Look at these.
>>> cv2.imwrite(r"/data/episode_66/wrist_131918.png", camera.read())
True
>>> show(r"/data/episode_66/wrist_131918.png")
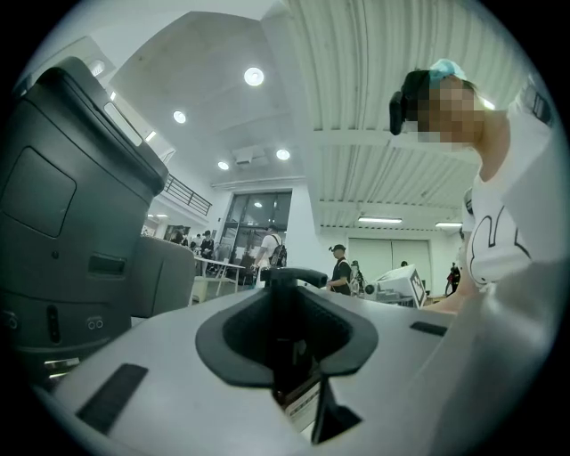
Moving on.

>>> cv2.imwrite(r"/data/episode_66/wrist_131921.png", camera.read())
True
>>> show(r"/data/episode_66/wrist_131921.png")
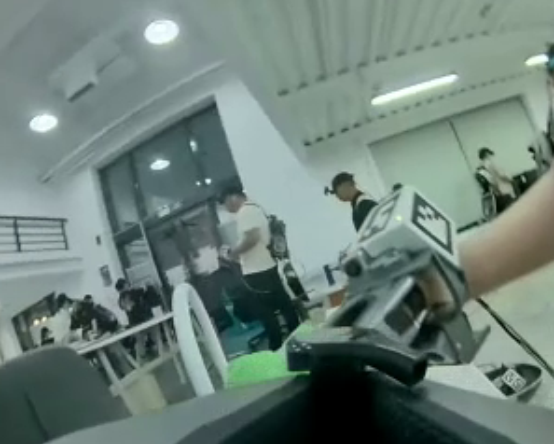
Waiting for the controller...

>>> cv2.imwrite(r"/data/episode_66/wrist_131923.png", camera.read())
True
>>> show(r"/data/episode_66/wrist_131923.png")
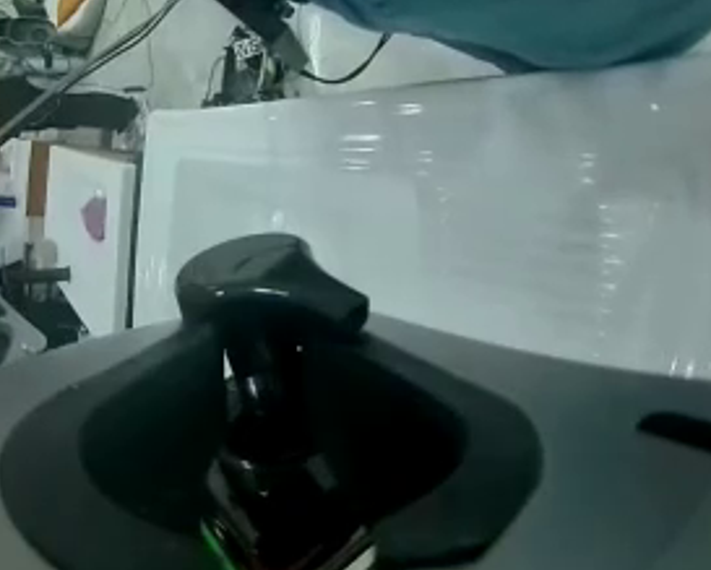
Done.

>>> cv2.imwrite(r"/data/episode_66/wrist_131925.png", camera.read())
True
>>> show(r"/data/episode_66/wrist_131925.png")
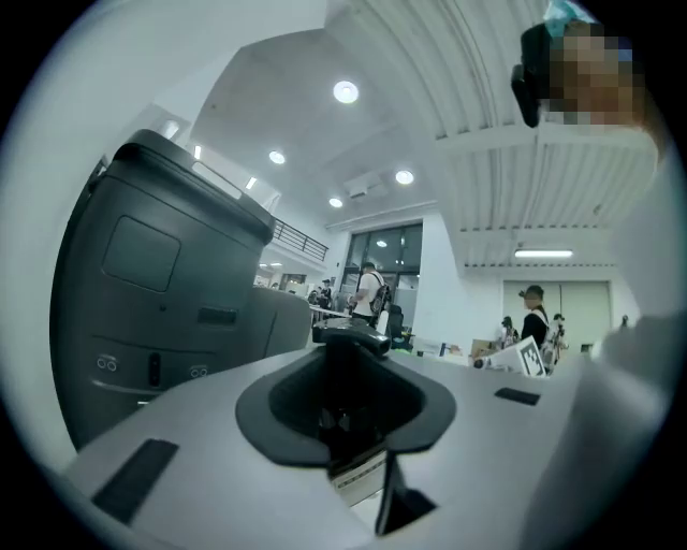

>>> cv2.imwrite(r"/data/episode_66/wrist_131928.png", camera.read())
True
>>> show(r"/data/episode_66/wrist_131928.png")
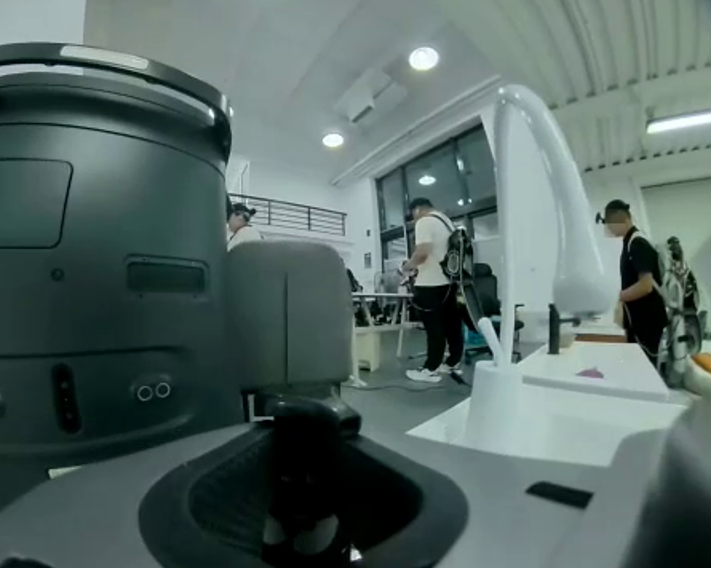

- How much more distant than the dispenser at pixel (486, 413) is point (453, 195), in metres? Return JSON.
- {"value_m": 4.67}
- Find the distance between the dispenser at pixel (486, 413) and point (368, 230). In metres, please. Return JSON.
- {"value_m": 6.18}
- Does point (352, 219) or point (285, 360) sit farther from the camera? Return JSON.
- {"value": "point (352, 219)"}
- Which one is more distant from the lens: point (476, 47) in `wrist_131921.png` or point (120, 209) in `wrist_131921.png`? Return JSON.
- {"value": "point (120, 209) in `wrist_131921.png`"}
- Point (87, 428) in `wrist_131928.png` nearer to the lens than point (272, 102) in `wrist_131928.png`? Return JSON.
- {"value": true}
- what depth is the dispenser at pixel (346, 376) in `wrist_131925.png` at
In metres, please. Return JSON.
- {"value_m": 0.09}
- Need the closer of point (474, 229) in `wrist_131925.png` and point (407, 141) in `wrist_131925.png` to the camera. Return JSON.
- {"value": "point (474, 229) in `wrist_131925.png`"}
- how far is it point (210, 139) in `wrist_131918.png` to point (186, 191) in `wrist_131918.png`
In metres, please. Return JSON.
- {"value_m": 2.29}
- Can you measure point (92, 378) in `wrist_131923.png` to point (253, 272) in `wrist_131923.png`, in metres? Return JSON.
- {"value_m": 0.04}
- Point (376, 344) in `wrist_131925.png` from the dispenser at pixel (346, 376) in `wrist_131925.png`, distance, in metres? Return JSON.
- {"value_m": 0.03}
